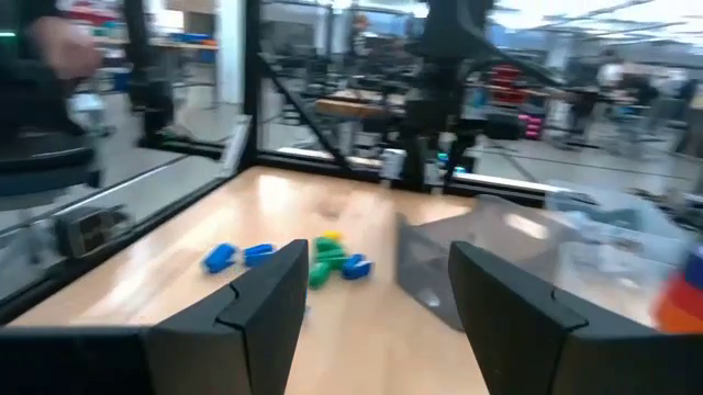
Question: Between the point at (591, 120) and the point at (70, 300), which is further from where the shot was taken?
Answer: The point at (591, 120).

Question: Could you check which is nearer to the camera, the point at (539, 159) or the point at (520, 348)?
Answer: The point at (520, 348).

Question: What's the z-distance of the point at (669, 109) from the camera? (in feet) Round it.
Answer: 13 feet.

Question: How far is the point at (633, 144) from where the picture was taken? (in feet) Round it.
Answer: 14 feet.

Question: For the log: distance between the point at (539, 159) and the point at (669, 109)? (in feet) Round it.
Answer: 6 feet.

